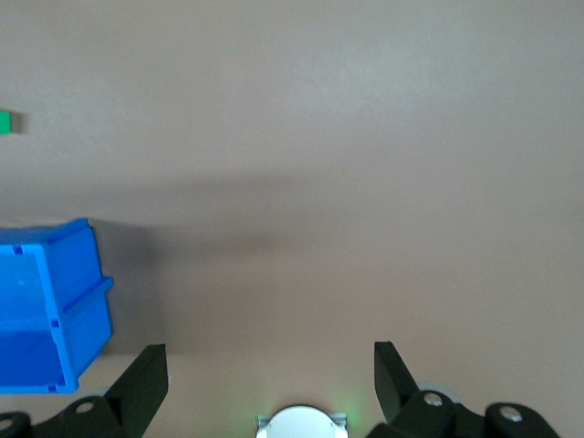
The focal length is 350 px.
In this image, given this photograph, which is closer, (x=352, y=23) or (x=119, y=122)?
(x=352, y=23)

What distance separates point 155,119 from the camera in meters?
0.584

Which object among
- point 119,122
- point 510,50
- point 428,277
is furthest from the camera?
point 428,277

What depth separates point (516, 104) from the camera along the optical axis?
1.804 ft

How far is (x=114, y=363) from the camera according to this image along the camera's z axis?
72.3 cm

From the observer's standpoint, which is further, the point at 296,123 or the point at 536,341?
the point at 536,341

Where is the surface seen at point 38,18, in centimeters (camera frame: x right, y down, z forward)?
(-40.0, -31.6, 54.9)

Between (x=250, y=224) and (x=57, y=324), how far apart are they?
334 millimetres

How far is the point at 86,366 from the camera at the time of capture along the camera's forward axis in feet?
1.988

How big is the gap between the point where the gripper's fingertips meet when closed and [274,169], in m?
0.458

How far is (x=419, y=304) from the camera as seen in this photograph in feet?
2.136

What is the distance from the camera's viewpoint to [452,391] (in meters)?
0.696

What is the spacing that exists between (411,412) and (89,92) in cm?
66.0

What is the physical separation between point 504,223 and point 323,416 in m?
0.505

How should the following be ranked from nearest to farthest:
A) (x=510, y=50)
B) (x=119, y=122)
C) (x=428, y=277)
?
(x=510, y=50)
(x=119, y=122)
(x=428, y=277)

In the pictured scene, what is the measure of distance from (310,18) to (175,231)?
0.417 meters

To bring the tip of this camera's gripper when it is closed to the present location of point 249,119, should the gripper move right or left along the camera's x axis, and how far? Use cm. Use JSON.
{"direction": "left", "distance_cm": 6.2}

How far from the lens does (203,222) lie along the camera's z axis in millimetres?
629

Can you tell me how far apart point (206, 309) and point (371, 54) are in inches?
20.99

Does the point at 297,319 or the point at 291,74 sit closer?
the point at 291,74

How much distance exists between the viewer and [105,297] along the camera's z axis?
26.63 inches

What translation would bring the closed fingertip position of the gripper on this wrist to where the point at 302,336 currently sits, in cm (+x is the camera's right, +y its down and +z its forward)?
(2.7, 16.4, 51.8)

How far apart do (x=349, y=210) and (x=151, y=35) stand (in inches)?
16.70

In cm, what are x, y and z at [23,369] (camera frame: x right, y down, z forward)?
(-46.5, 25.5, 60.1)

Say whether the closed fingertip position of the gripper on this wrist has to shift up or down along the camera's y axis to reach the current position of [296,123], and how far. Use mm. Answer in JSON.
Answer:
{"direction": "up", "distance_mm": 217}

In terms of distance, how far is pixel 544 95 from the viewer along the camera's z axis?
21.42 inches

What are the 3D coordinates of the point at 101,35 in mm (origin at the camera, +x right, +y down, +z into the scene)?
(-304, -292, 551)
